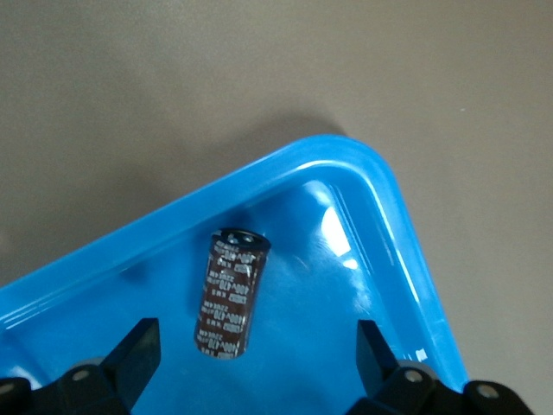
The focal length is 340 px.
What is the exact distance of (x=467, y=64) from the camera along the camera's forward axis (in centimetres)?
17.4

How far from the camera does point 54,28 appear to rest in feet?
0.487

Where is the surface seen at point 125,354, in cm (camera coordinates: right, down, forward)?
(-5.5, 5.2, 12.0)

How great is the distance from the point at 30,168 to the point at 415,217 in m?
0.205

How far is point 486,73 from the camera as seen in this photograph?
17.6 centimetres

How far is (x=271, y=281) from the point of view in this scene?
0.191 meters

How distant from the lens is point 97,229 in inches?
6.88

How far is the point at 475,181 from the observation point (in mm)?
192

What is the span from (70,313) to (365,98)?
0.196 meters

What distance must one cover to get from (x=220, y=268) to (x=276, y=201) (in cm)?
4.6

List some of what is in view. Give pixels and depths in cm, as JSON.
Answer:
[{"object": "brown capacitor", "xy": [228, 295], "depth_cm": 16.0}]

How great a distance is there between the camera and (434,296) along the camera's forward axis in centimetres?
17.0

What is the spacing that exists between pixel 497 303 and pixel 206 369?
19.1 centimetres

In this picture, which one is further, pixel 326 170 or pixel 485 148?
pixel 485 148

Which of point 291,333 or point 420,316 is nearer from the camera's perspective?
point 420,316

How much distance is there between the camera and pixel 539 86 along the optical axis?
0.182m

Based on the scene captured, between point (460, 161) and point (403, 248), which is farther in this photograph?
point (460, 161)

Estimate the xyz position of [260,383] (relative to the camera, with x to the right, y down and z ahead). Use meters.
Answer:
(-0.012, 0.108, 0.208)
